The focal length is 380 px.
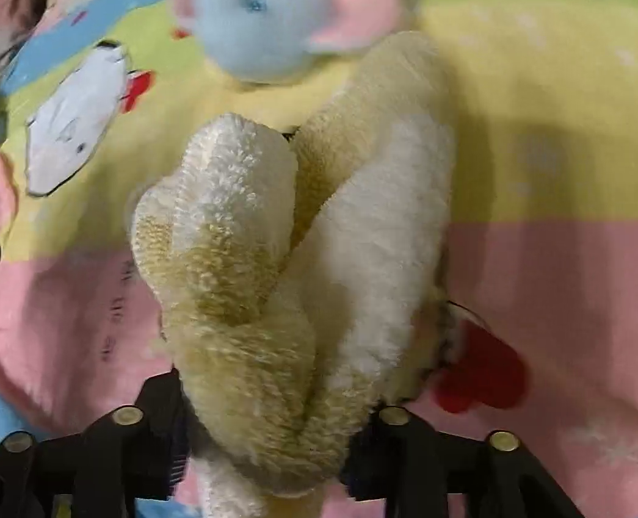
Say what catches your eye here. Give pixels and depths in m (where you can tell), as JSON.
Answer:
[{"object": "cream-and-yellow fluffy towel", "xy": [293, 257]}, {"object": "blue plush elephant", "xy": [268, 13], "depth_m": 0.135}, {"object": "cartoon-print bedsheet", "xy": [599, 269]}]

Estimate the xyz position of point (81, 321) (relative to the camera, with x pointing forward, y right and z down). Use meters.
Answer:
(0.191, -0.141, 0.039)

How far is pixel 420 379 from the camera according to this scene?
122 mm

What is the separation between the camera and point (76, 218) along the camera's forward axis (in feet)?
0.728

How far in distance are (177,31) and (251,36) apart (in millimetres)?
142

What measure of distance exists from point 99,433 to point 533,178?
160 mm

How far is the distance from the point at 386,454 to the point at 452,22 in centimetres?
18.8

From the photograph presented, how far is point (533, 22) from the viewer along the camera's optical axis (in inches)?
5.51

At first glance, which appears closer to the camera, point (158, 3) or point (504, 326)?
point (504, 326)

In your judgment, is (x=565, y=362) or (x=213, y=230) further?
(x=565, y=362)

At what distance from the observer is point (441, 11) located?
15.9 centimetres

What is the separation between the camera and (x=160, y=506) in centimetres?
12.8

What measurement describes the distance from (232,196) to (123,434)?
5.8 cm

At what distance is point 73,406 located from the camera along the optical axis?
175 mm

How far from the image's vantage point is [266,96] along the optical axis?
0.183 metres

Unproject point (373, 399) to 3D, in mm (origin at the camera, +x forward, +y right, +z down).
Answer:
(81, 13, 32)

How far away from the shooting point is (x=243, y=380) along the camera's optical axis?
7.0cm

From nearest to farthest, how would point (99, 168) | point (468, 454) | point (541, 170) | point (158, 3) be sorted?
point (468, 454) → point (541, 170) → point (99, 168) → point (158, 3)
